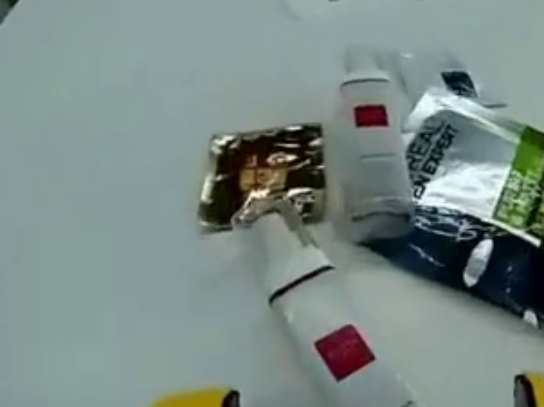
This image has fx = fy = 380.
1. What distance separates point [355, 90] from the camera, in meters? Leave out the unit.
0.186
2. How much is the distance from point [368, 121] to point [460, 159], in meters? Leave out the unit.
0.057
3. What's the depth of point [503, 54] in this frame, in meters? Leave out the unit.
0.237
4. Camera-to-point [433, 328] range, in meters? Leave out the unit.
0.142
5. Does the gap between the lens and point [460, 159] exceed 0.4 meters?
no
6. Okay, point [516, 40] versus point [368, 121]: which one's closer to the camera?
point [368, 121]
7. From this vantage point, how far off is point [220, 204], in meters? Leave out the unit.
0.196
